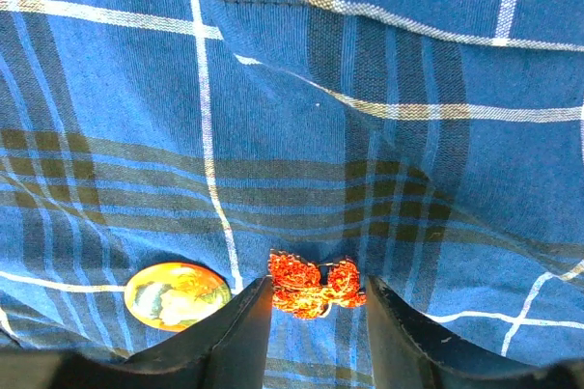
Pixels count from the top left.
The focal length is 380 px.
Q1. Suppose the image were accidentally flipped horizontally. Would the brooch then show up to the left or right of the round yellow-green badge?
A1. left

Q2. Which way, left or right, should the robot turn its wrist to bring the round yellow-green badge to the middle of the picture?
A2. left

